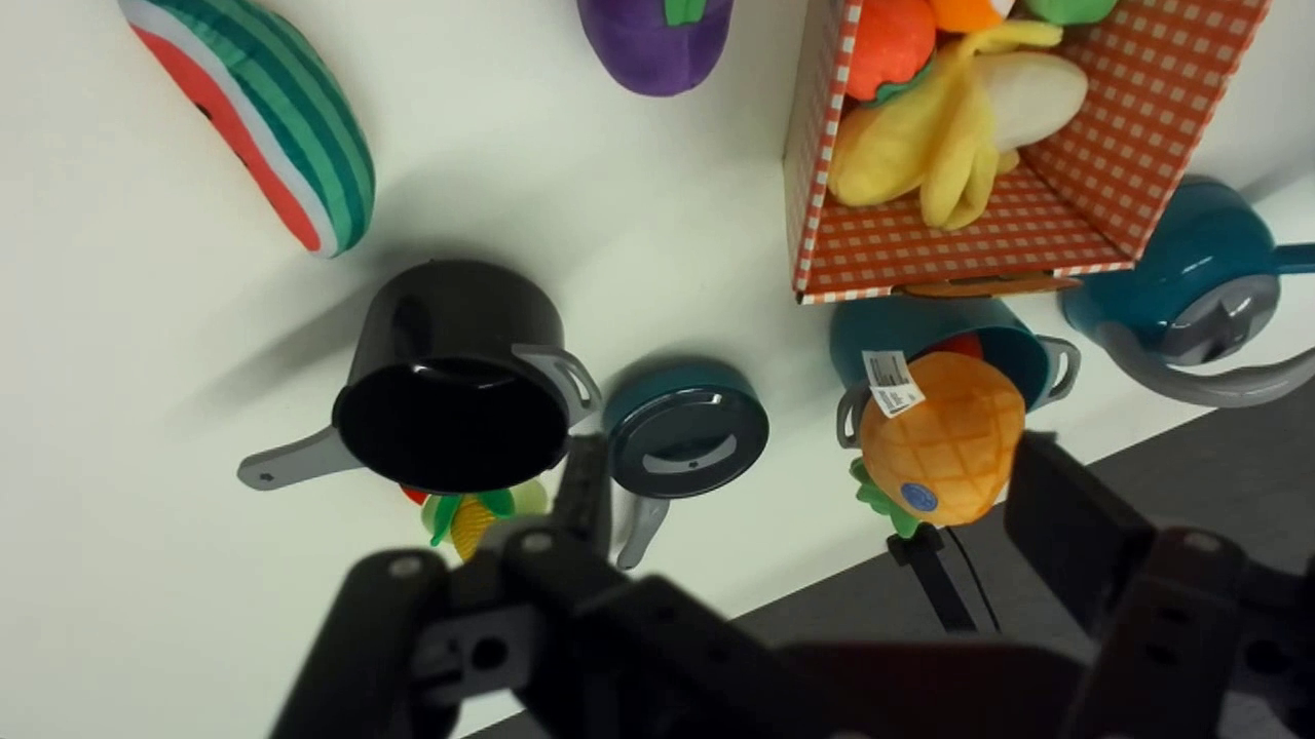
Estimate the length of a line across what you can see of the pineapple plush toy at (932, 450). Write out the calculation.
True span ≈ 8.7 cm
Opposite edges: (889, 498), (1004, 374)
Apparent span = √((1004 - 889)² + (498 - 374)²) = 169 px
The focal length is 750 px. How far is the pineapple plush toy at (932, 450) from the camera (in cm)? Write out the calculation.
Depth = focal length × true span / apparent span = 750 × 8.7 / 169 = 38.6 cm
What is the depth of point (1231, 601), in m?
0.10
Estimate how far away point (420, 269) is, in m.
0.40
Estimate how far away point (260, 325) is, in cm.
42.3
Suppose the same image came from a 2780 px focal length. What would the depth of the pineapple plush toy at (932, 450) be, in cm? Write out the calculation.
Depth = focal length × true span / apparent span = 2780 × 8.7 / 169 = 143.1 cm
